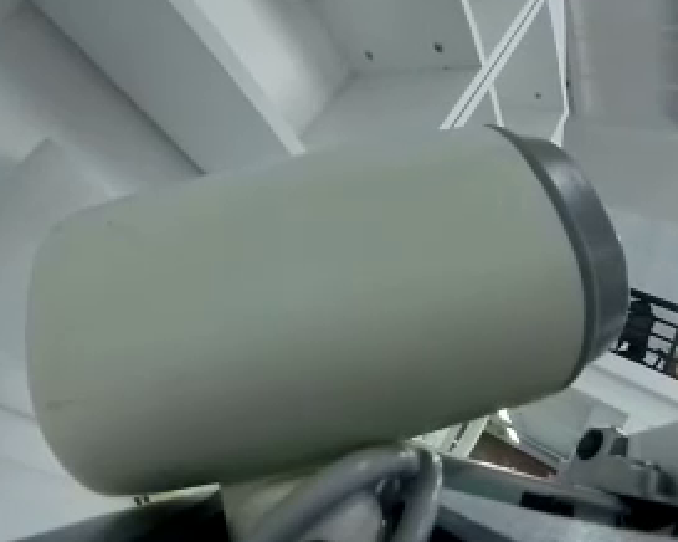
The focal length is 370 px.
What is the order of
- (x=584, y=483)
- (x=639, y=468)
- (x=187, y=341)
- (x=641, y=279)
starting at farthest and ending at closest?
(x=641, y=279), (x=584, y=483), (x=639, y=468), (x=187, y=341)

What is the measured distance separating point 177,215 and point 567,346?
3.36 inches

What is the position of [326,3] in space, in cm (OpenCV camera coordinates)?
(-1.2, -41.1, 51.8)

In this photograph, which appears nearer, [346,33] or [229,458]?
[229,458]

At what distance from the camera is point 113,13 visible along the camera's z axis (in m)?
0.243

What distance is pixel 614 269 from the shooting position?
0.245 ft

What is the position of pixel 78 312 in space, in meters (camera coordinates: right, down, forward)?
(-0.049, 0.007, 0.060)

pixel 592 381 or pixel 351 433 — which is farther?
pixel 592 381

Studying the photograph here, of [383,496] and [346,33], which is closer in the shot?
[383,496]

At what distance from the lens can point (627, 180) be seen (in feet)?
13.073

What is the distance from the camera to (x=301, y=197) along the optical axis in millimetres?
72

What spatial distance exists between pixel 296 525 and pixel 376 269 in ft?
0.165

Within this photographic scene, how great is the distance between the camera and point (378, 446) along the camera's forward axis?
0.071 m

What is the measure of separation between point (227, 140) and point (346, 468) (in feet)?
1.145

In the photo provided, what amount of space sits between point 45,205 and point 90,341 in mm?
267

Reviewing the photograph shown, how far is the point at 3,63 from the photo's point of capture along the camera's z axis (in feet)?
0.953

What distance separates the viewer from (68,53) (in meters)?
0.337

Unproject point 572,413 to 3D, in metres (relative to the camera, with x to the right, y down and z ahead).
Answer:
(2.715, 1.580, 3.790)

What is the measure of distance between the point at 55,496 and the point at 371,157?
0.586 m

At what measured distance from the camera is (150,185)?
1.488 feet

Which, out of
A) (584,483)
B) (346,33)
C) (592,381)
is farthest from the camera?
(592,381)

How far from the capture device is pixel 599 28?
11.815 ft

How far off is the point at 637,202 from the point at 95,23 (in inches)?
204.60
